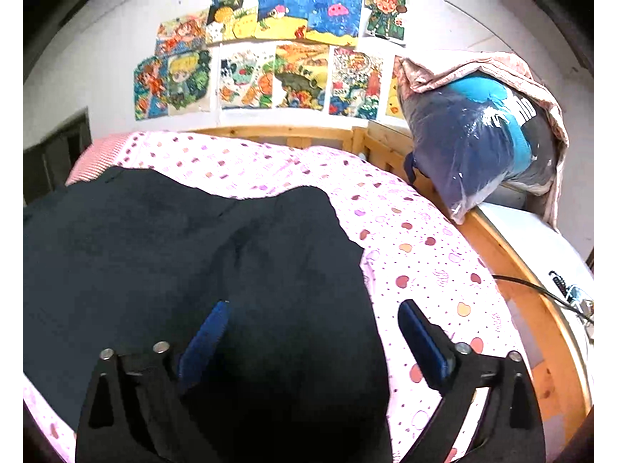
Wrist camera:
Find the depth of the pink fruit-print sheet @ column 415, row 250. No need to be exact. Approximately 28cm.
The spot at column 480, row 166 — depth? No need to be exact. Approximately 30cm.
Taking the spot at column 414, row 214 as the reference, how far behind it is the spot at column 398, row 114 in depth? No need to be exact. Approximately 61cm.
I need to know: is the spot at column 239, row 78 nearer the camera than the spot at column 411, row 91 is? Nope.
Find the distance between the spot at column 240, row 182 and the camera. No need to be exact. Approximately 46cm.
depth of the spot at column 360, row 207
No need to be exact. Approximately 38cm.
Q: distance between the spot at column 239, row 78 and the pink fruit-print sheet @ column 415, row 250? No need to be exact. Approximately 104cm.
